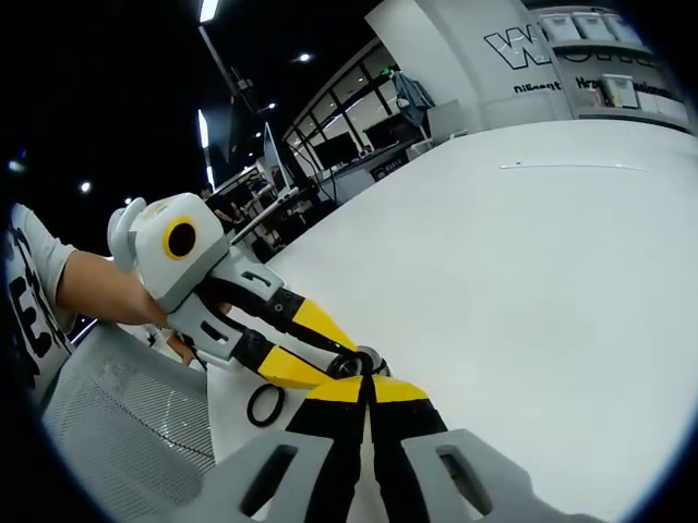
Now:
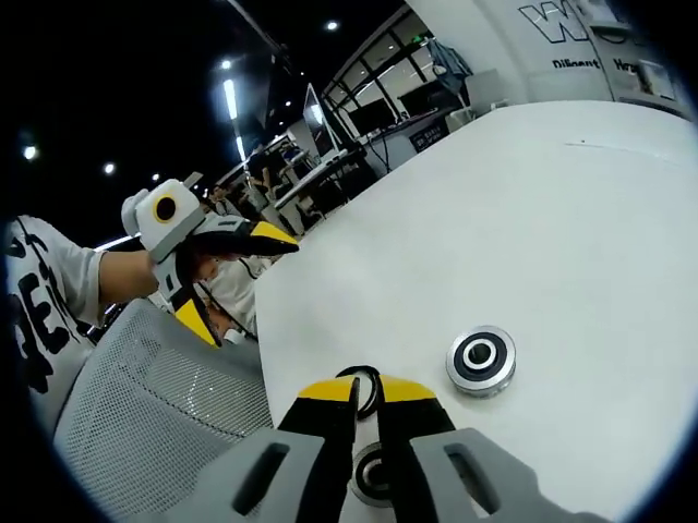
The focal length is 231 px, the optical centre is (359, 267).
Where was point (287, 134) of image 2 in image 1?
[256, 166]
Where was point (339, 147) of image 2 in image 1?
[291, 186]
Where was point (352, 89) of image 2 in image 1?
[321, 122]
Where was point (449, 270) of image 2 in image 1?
[355, 301]
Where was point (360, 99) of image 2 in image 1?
[327, 132]
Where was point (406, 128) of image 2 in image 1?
[367, 161]
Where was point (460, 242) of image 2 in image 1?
[371, 275]
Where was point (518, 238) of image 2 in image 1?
[422, 268]
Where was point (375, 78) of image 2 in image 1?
[343, 112]
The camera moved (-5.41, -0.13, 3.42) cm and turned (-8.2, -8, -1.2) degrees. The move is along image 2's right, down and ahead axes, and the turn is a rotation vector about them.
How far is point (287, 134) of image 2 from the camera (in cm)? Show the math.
Match in image 1: (256, 166)
Lens distortion: too large to triangulate
Depth ≈ 400.5 cm
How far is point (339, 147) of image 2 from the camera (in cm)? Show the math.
Match in image 1: (291, 186)
Lens distortion: too large to triangulate
Depth ≈ 60.8 cm
